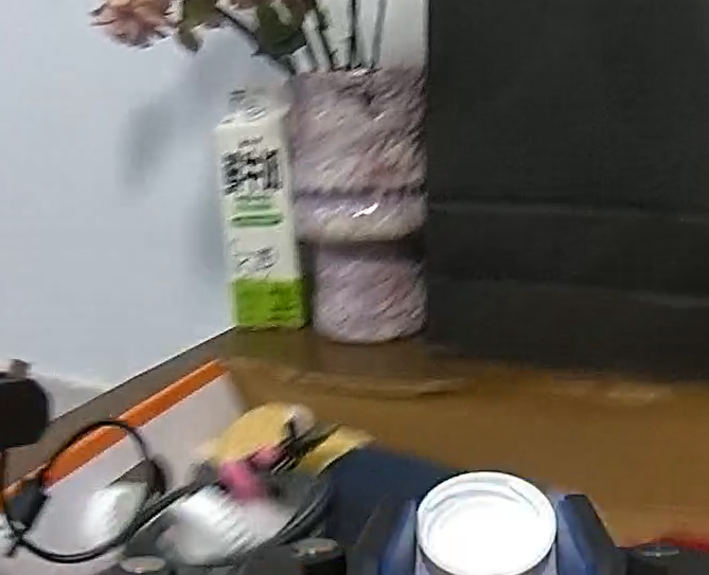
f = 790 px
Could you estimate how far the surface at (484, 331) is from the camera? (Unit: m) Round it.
about 0.64m

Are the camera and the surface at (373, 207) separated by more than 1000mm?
no

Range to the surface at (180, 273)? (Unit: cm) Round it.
about 97cm

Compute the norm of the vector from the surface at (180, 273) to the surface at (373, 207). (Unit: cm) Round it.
about 38cm

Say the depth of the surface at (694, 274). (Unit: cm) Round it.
about 54cm

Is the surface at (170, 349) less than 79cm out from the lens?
no

